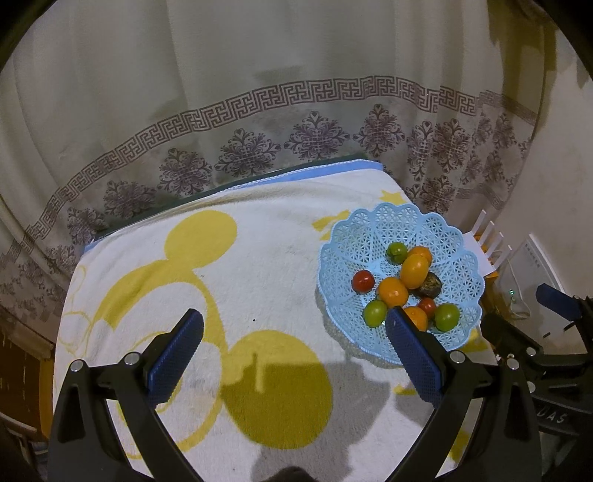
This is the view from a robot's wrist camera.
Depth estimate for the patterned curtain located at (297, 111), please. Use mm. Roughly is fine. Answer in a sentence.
The camera is 405 mm from the patterned curtain located at (297, 111).
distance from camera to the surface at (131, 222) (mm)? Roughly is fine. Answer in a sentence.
The depth is 493 mm.
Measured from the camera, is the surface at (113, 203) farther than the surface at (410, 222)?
yep
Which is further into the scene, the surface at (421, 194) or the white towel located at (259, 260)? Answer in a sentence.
That would be the surface at (421, 194).
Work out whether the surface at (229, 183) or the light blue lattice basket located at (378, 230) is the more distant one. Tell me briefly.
The surface at (229, 183), I'd say.
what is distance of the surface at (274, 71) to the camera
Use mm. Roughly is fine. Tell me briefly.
Estimated at 329 mm.
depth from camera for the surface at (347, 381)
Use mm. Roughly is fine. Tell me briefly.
220 mm or so.
